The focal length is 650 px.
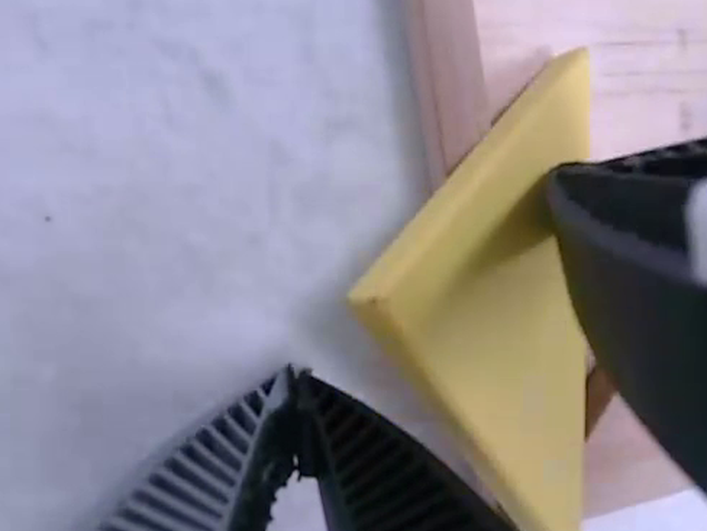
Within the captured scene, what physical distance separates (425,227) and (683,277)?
0.049m

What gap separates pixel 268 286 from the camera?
0.381 ft

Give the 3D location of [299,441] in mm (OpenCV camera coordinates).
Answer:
(-9, 30, 110)

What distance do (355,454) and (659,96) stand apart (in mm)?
95

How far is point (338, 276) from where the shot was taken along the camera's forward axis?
119 millimetres

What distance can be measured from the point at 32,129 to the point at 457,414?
83 mm

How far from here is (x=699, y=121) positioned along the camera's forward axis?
0.138m

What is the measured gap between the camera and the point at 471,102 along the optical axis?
0.119m

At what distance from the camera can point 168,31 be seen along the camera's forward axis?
11.0cm

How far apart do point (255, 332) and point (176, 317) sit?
14mm

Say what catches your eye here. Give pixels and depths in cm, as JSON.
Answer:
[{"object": "square wooden tray", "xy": [438, 70], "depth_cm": 11.8}, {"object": "yellow triangle", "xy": [496, 347], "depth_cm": 11.1}]

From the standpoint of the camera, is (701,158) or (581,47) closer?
(701,158)

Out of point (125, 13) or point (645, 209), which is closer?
point (645, 209)

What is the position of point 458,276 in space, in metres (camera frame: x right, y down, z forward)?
(0.017, 0.002, 0.104)

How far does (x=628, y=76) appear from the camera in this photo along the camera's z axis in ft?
0.437

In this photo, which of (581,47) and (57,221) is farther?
(581,47)

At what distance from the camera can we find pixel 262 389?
113mm

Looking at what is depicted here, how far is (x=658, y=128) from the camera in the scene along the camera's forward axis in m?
0.135
